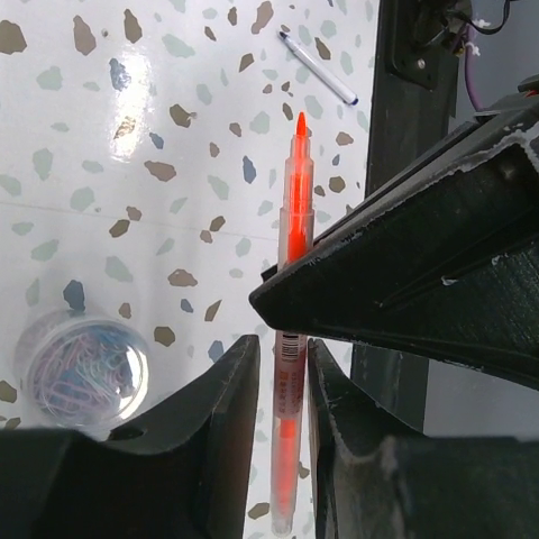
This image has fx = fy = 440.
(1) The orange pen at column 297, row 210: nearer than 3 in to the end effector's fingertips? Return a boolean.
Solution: True
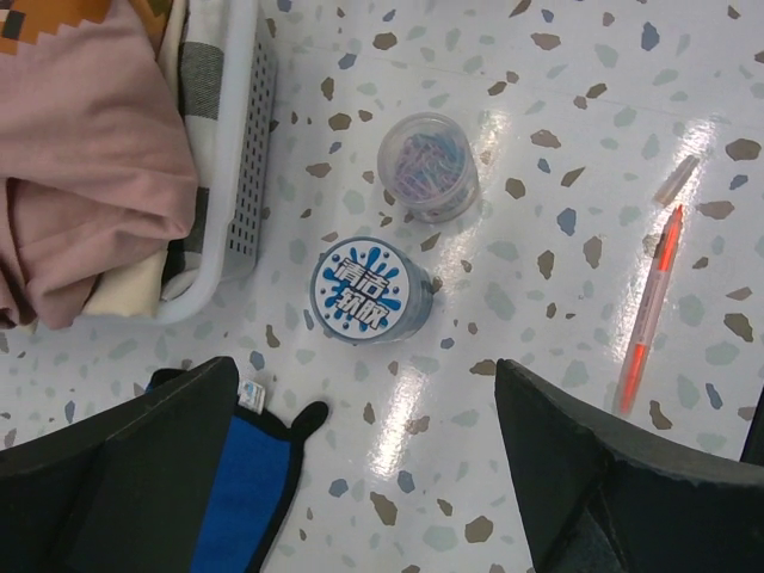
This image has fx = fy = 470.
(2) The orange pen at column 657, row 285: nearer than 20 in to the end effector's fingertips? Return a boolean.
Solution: True
